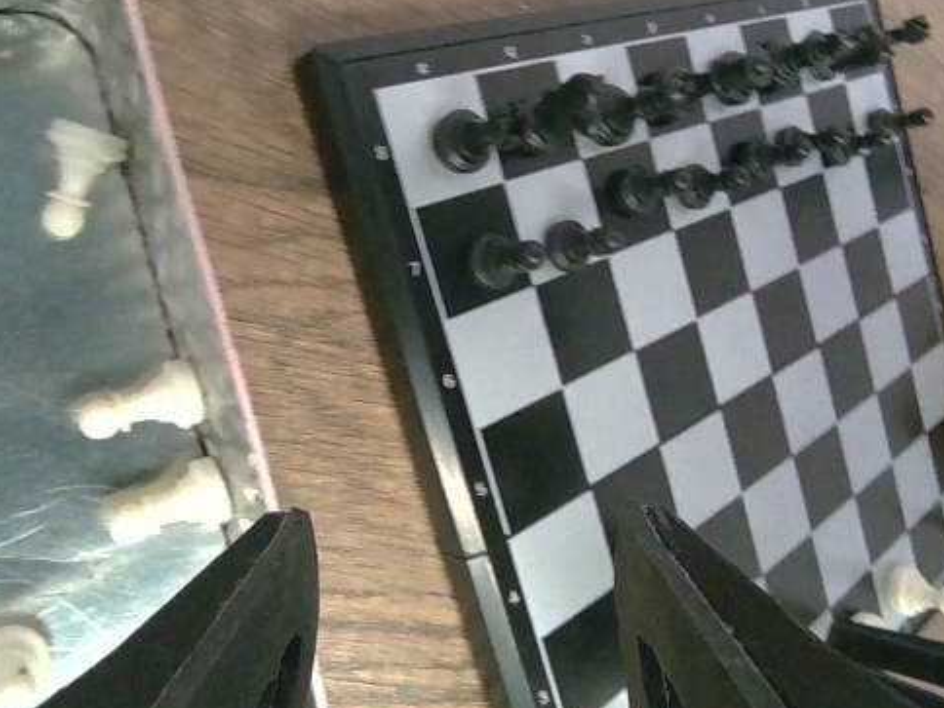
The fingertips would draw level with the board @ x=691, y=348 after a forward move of 6.1 inches.
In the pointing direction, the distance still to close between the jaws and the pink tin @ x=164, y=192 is 2.8 inches.
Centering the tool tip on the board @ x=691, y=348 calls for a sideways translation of 3.0 inches right.
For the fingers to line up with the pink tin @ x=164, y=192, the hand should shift 2.4 inches left.
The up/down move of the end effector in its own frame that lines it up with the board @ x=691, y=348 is 2.4 inches down.
